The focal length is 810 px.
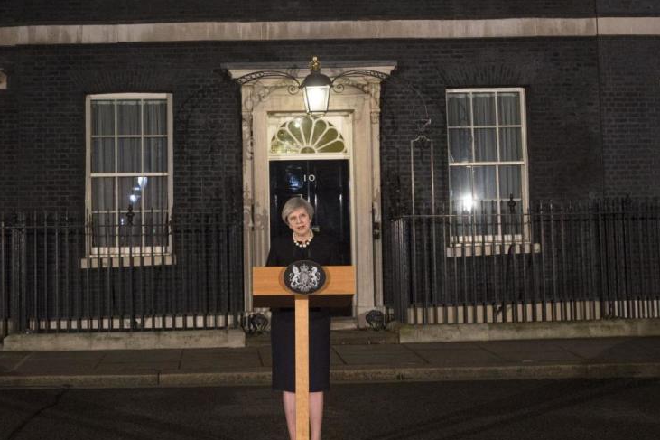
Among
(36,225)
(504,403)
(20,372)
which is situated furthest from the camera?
(36,225)

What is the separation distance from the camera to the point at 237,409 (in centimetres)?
671

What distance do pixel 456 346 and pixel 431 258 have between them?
5.68 feet

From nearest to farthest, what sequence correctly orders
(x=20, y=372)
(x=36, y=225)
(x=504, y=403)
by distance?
1. (x=504, y=403)
2. (x=20, y=372)
3. (x=36, y=225)

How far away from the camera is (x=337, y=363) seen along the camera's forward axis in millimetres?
8742

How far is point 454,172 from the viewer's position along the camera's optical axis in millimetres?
11819

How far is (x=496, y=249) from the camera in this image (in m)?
11.4

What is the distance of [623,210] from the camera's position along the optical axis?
37.1ft

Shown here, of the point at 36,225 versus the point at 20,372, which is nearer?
the point at 20,372

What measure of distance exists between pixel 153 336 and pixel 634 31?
8112 millimetres

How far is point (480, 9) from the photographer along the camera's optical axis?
39.1 ft

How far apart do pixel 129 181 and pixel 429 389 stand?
5.83 m

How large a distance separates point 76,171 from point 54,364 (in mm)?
3427

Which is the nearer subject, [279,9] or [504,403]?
[504,403]

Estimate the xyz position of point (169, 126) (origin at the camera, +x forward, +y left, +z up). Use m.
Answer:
(11.53, 2.30, 1.34)

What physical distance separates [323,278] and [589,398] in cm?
378

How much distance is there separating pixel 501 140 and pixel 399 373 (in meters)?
4.83

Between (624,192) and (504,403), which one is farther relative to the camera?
(624,192)

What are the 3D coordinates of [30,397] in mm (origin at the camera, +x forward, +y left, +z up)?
(7319, 2760, -1629)

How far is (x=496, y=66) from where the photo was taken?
11885 millimetres

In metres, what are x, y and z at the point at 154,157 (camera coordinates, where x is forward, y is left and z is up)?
(11.59, 2.52, 0.90)

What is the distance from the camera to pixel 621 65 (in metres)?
12.0

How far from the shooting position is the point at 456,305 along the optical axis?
35.3 ft
